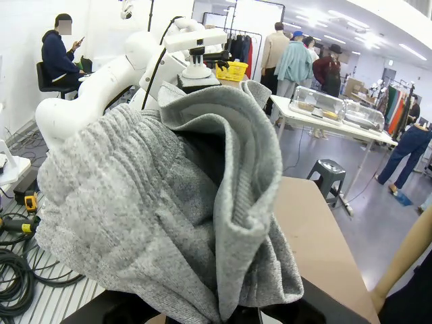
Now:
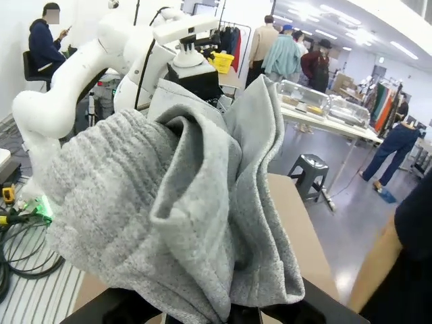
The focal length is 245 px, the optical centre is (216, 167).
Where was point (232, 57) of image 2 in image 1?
[246, 65]
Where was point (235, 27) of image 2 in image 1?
[246, 35]
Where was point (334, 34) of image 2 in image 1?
[342, 38]
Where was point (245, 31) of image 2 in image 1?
[256, 39]
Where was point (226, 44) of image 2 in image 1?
[238, 52]
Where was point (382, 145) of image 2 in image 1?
[396, 148]
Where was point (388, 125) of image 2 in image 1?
[401, 127]
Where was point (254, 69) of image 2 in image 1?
[266, 77]
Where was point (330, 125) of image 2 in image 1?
[346, 130]
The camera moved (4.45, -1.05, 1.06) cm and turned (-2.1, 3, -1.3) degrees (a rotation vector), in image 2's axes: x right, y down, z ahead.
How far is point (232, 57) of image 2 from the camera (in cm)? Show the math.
In image 1: (246, 65)
Lens distortion: too large to triangulate
Depth by eye ≈ 236.5 cm
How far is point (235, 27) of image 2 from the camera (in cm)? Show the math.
In image 1: (246, 35)
Lens distortion: too large to triangulate
Depth by eye ≈ 358.3 cm
